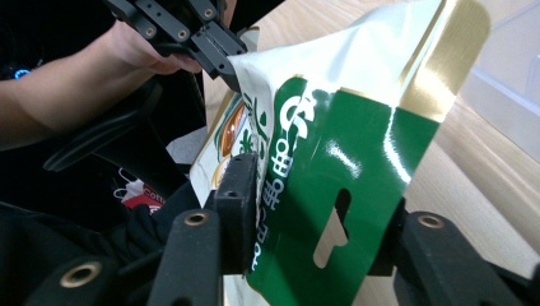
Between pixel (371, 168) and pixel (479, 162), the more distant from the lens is pixel (479, 162).
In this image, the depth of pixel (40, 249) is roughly 270 millimetres.
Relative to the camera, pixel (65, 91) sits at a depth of 333 millimetres.
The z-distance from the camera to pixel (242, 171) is 87 millimetres.
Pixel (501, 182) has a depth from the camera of 148 millimetres.
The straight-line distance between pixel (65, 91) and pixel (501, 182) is 426 millimetres.
